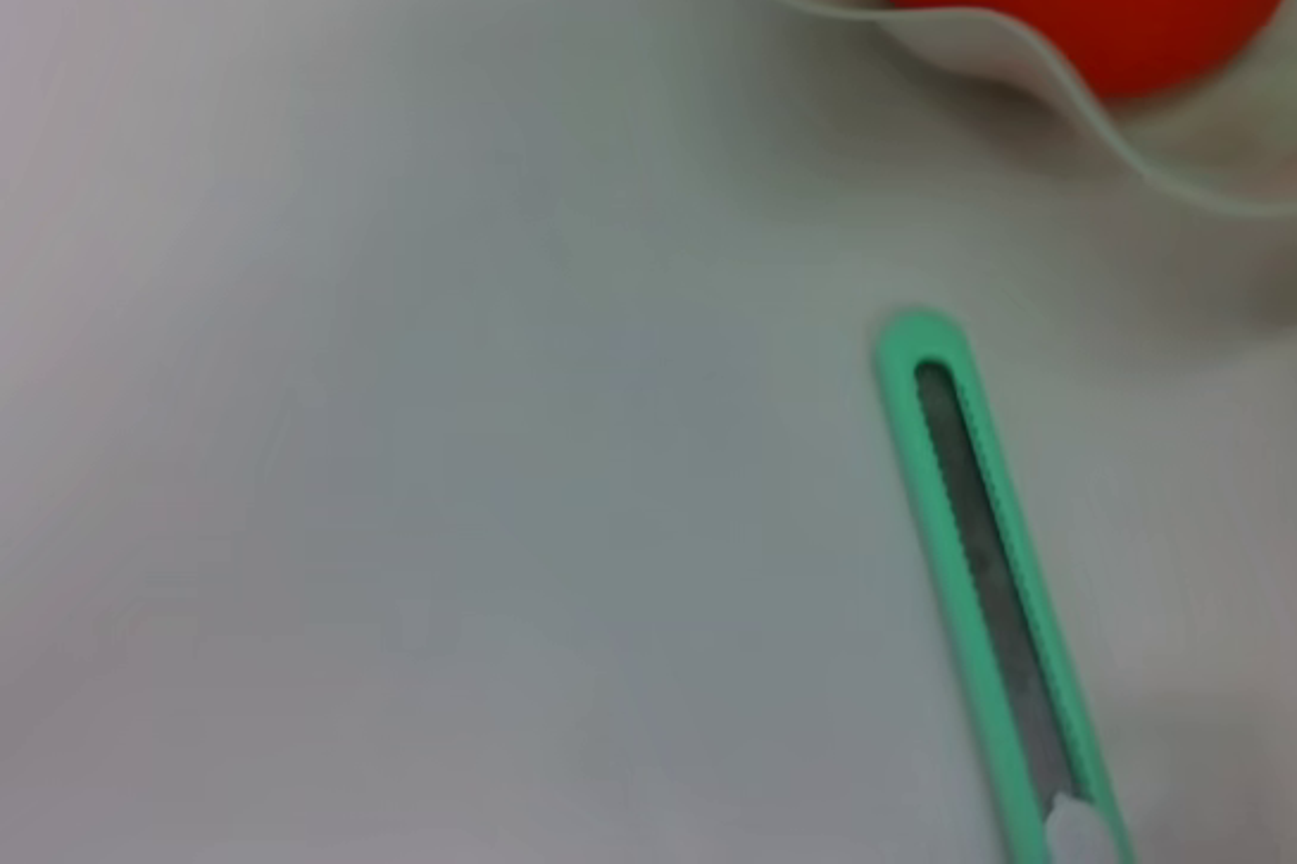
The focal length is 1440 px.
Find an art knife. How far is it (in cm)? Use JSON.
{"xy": [991, 603], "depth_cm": 21.5}
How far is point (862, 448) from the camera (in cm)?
23.2
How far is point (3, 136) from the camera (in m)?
0.25
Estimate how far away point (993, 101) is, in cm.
26.9
